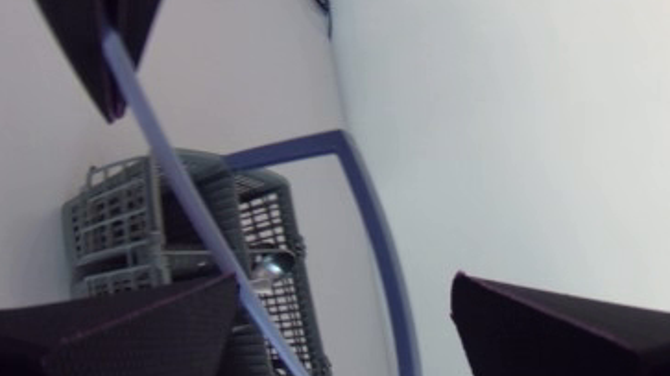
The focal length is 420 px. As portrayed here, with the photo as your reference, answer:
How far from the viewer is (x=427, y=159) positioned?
792 mm

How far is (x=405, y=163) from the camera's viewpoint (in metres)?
0.81

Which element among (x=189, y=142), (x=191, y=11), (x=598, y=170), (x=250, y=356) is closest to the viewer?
(x=250, y=356)

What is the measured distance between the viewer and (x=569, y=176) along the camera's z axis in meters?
0.67

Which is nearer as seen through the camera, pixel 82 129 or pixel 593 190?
pixel 82 129

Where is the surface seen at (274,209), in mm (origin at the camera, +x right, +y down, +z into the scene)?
(-51, 18, 351)

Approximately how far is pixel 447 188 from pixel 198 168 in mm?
576

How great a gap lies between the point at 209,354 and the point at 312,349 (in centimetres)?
25.1

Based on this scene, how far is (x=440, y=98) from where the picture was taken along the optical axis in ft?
2.63

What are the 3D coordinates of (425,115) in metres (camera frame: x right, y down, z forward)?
(0.179, -0.144, 0.810)

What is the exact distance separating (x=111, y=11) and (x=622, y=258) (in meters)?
0.77

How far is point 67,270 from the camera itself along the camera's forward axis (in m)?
0.26

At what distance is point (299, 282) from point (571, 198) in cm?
55.3

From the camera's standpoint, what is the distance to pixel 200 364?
3.37 inches

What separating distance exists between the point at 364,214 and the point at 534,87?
0.64 m

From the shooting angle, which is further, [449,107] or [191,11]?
[449,107]

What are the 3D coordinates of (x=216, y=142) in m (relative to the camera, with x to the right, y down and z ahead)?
(-0.135, -0.051, 0.466)

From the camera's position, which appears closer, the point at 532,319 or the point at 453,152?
the point at 532,319

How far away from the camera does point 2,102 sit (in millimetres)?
232

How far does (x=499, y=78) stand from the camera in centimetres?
75.5

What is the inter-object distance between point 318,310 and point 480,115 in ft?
1.55

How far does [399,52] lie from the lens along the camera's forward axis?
0.86 m

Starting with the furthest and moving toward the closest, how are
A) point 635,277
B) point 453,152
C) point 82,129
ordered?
point 453,152, point 635,277, point 82,129
